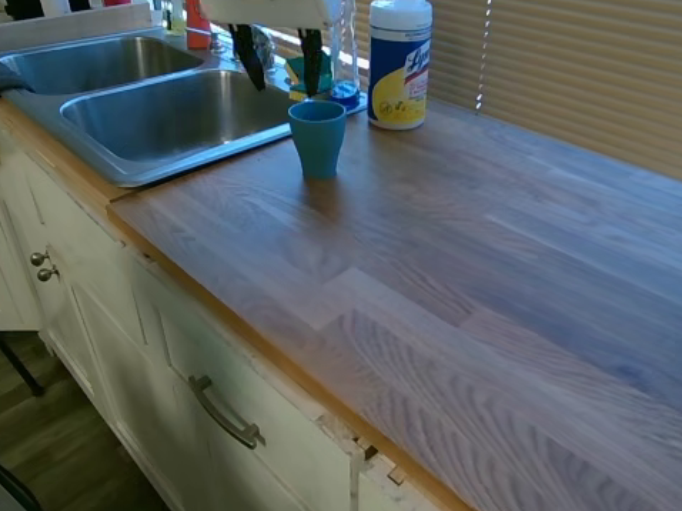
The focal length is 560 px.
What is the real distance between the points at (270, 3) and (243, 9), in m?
0.045
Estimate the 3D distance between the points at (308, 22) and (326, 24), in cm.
2.3
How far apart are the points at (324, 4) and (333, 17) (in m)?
0.019
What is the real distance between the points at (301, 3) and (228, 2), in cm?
11.2
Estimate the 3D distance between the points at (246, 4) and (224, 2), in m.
0.034
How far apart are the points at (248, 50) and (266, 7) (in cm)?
7.9
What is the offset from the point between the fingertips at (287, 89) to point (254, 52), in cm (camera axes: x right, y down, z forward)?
-4.2, -4.7, -1.2
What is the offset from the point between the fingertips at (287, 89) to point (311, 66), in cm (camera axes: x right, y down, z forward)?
3.7, -1.7, -5.5
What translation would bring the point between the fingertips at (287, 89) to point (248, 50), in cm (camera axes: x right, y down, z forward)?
-4.8, -4.7, -2.0
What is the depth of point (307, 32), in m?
0.681
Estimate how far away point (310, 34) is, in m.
0.682
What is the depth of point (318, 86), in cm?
74.5
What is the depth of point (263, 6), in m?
0.684
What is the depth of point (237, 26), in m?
0.732
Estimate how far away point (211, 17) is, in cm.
73.6
